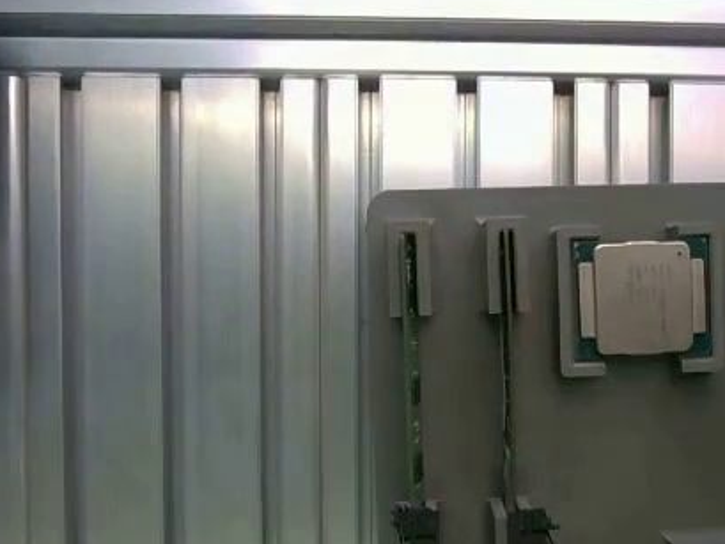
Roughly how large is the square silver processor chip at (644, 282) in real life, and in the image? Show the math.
True size: about 4.3 cm
Edge pixels: (644, 241), (644, 353)
Size in pixels = 353 - 241 = 112 px
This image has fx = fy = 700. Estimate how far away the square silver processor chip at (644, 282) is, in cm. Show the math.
Distance from the camera = focal length * true size / size in pixels = 700 * 4.3 / 112 = 26.9 cm
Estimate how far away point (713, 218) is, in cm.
28.2
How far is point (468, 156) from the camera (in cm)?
28.8
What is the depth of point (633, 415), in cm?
28.1
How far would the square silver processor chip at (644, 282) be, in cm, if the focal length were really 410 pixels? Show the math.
Distance from the camera = focal length * true size / size in pixels = 410 * 4.3 / 112 = 15.7 cm
